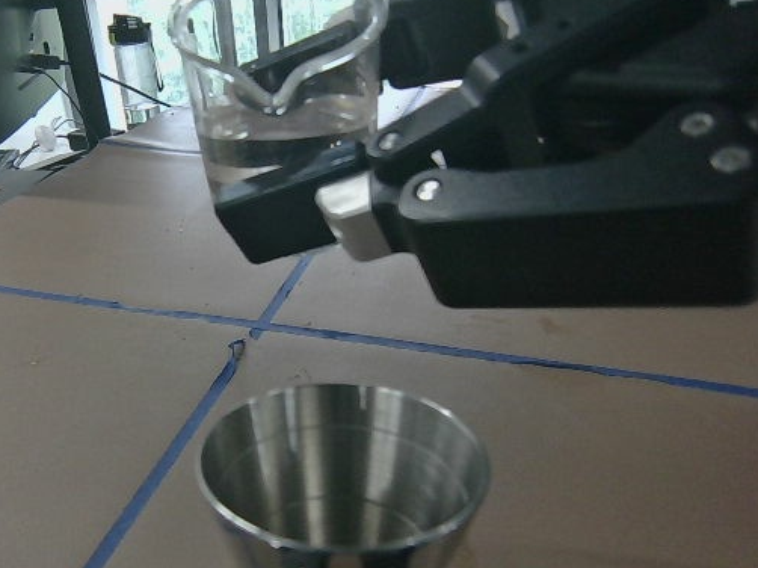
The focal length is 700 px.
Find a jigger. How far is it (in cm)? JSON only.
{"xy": [345, 488], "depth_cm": 21.4}
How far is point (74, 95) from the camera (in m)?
1.167
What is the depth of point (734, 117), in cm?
10.7
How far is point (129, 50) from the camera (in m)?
1.242
